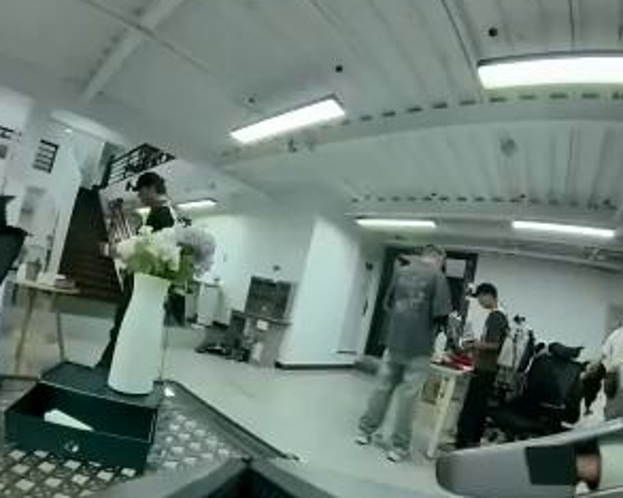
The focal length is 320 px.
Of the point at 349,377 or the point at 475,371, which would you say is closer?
the point at 475,371

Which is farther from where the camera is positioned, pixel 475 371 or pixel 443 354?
pixel 443 354

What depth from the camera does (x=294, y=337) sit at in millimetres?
4490

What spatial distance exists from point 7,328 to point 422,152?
188.13 inches

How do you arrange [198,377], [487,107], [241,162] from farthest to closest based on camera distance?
1. [241,162]
2. [198,377]
3. [487,107]

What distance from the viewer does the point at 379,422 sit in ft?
7.474

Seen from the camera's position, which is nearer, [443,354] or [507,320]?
[507,320]

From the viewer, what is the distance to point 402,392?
218.8cm

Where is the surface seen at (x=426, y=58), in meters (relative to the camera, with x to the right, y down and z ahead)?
(0.853, -1.385, 2.235)

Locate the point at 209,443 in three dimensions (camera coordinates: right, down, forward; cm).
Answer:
(-19.7, 38.9, 54.3)

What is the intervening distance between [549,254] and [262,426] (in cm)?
500.6

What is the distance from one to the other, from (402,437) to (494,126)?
2.521 m

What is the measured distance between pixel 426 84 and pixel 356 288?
3.583 meters

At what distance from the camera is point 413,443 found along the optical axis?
250.0 cm

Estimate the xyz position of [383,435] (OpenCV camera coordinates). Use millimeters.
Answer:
(636, 1479, 2342)

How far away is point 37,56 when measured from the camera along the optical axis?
2.358m

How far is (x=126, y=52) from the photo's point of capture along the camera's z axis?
2.269m

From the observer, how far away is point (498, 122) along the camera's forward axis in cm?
244.2

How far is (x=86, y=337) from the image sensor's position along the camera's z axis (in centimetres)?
315.7

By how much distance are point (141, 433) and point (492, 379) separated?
3105 millimetres

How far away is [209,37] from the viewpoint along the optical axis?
2.298 metres

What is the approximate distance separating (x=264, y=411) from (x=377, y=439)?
0.996 meters

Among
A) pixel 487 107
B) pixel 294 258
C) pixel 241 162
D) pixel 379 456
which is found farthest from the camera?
pixel 294 258
